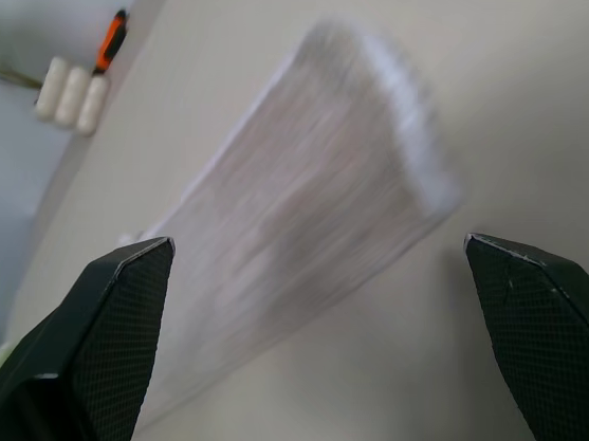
The camera's distance to the spot at (364, 177) is greater than its distance to the spot at (509, 360) by 5.5 centimeters.
Comparing how far the spot at (343, 235) and the spot at (238, 217) are from the camera, the nearer is the spot at (343, 235).
In the real scene, the spot at (343, 235) and the spot at (238, 217) are separated by 6.6 centimeters, point to point.
The spot at (369, 148) and the spot at (402, 157) are 1.3 centimeters apart.
The z-distance from the camera to the spot at (369, 148) is 13.6 centimeters.
